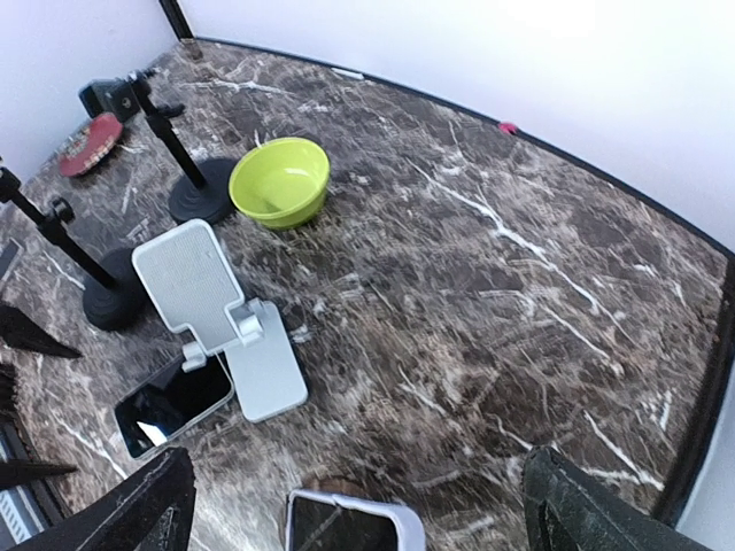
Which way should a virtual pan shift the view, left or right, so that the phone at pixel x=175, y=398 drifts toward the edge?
Right.

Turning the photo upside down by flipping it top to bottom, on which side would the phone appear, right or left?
Left.

